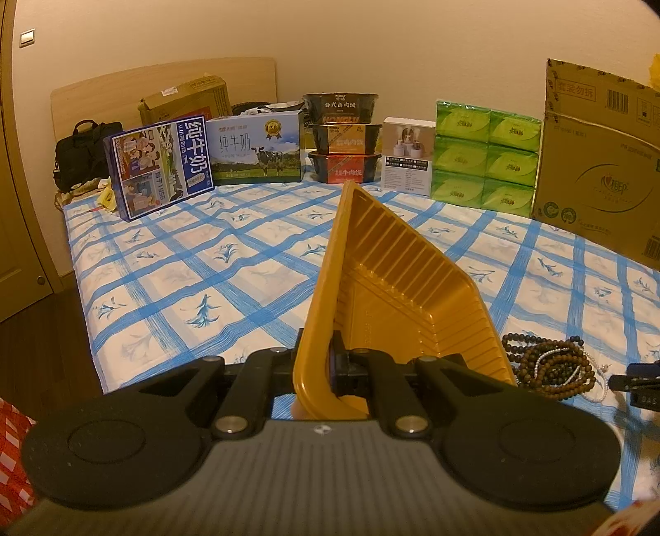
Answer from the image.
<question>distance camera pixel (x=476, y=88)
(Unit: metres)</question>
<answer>roughly 1.056 metres</answer>
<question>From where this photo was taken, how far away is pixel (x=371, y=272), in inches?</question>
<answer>roughly 13.7 inches</answer>
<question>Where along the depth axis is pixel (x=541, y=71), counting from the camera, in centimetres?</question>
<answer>roughly 82.5 centimetres</answer>
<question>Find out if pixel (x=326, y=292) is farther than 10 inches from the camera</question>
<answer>no</answer>
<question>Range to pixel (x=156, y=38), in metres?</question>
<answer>roughly 1.120 metres</answer>
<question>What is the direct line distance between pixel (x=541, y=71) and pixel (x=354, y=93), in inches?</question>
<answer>roughly 34.4 inches</answer>
